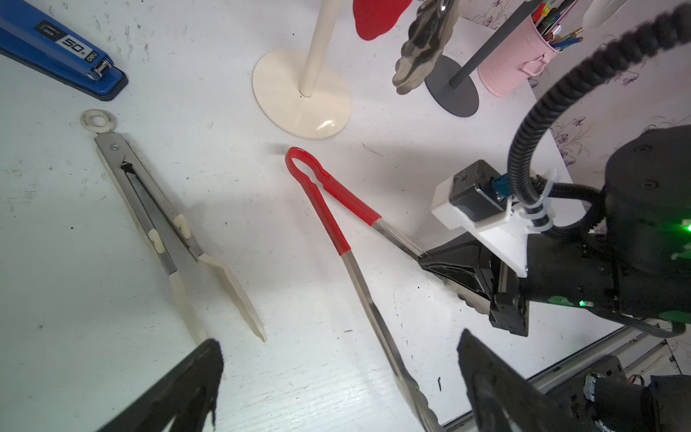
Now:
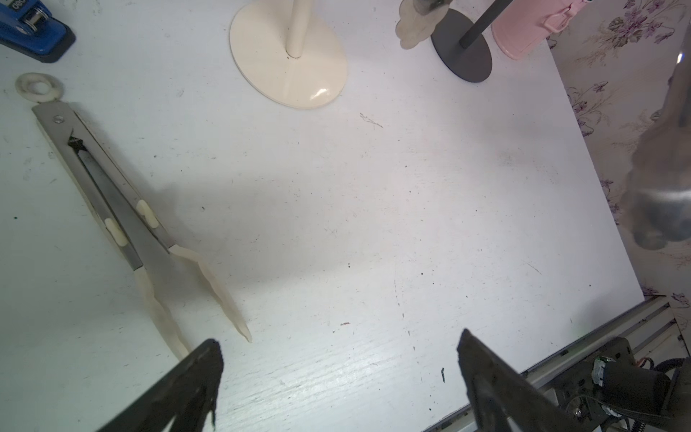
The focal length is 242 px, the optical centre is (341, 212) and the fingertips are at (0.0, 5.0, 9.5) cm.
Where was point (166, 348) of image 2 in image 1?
[192, 346]
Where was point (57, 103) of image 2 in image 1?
[113, 134]
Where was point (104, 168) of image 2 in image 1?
[148, 187]
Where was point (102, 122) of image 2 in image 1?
[145, 149]
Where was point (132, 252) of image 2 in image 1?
[169, 258]
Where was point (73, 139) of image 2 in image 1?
[124, 163]
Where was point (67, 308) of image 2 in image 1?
[110, 306]
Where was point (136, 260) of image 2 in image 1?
[172, 266]
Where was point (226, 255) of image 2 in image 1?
[244, 265]
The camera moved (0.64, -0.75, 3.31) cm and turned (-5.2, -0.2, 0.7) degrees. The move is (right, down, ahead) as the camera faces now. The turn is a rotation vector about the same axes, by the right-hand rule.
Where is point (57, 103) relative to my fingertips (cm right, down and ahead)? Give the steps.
In image 1: (113, 134)
Lens distortion: small
With the camera's turn undone = (113, 134) rotated by (5.2, 0.2, -0.7) degrees = (106, 112)
Parallax in x = 106 − 57 = 49 px
Pixels from centre = 106 − 341 = -235 px
Depth = (focal length × move right − pixels from centre × move ahead) ÷ parallax = (242 × 0.64 − (-235) × 3.31) ÷ 49 = (154.88 − (-777.85)) ÷ 49 = 932.73 ÷ 49 = 19.0 cm
Right of the camera ≈ -22.3 cm
Down from the camera ≈ -8.1 cm
Offset = (right, down, depth) − fingertips = (-22.3, -8.1, 19.0) − (0.0, 5.0, 9.5) = (-22.3, -13.1, 9.5) cm
Between the fingers? no
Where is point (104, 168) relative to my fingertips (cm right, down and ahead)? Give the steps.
In image 1: (148, 187)
Lens distortion: small
With the camera's turn undone = (148, 187) rotated by (5.2, 0.2, -0.7) degrees = (146, 167)
Parallax in x = 146 − 104 = 42 px
Pixels from centre = 146 − 341 = -195 px
Depth = (focal length × move right − pixels from centre × move ahead) ÷ parallax = (242 × 0.64 − (-195) × 3.31) ÷ 42 = (154.88 − (-645.45)) ÷ 42 = 800.33 ÷ 42 = 19.1 cm
Right of the camera ≈ -18.7 cm
Down from the camera ≈ -3.3 cm
Offset = (right, down, depth) − fingertips = (-18.7, -3.3, 19.1) − (0.0, 5.0, 9.5) = (-18.7, -8.3, 9.6) cm
Between the fingers? no
